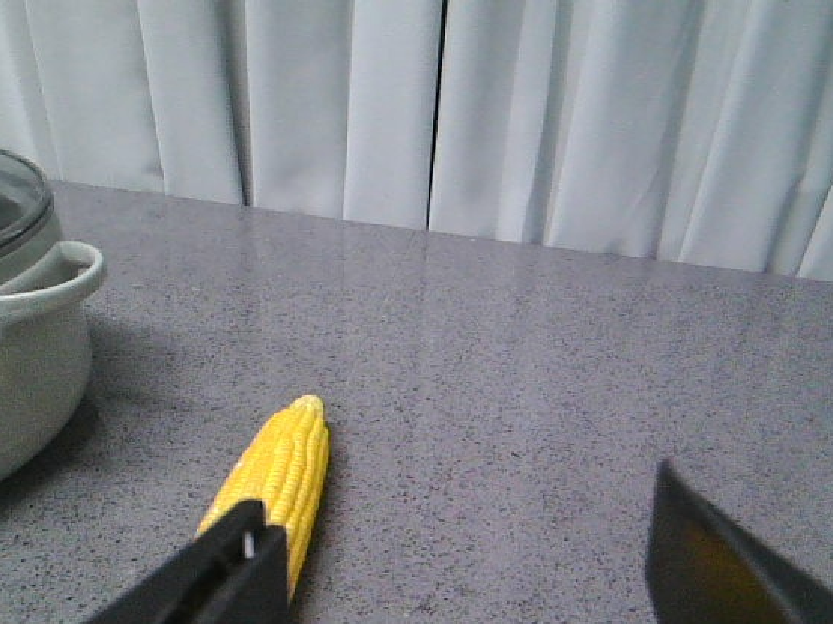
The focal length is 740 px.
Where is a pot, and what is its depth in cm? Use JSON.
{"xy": [35, 277], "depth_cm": 37.6}
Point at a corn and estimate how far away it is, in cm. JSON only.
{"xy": [281, 466], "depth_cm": 37.6}
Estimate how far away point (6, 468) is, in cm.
39.0
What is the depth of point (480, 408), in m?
0.52
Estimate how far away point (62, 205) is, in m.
0.76
